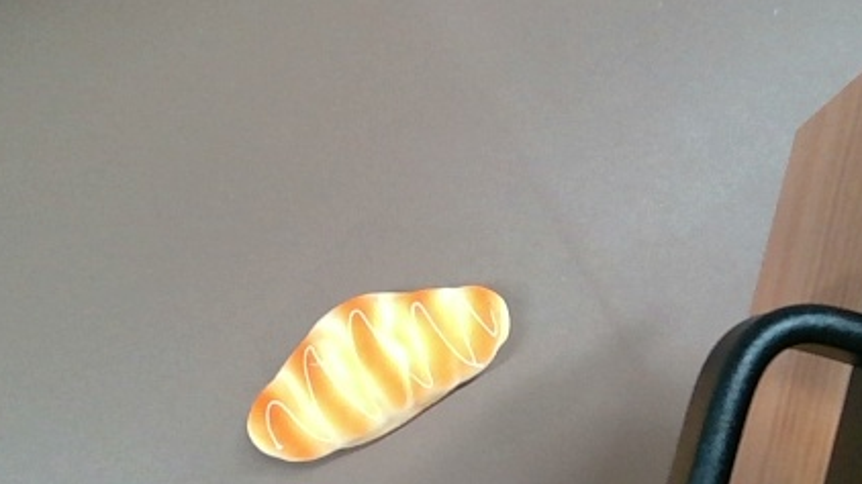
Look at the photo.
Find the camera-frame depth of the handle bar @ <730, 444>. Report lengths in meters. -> about 0.130 m
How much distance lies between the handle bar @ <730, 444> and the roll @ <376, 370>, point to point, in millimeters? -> about 277 mm
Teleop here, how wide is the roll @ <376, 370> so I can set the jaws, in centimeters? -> about 6.7 cm
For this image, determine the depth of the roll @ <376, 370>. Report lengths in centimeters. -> about 39.2 cm
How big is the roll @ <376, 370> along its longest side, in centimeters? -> about 13.7 cm
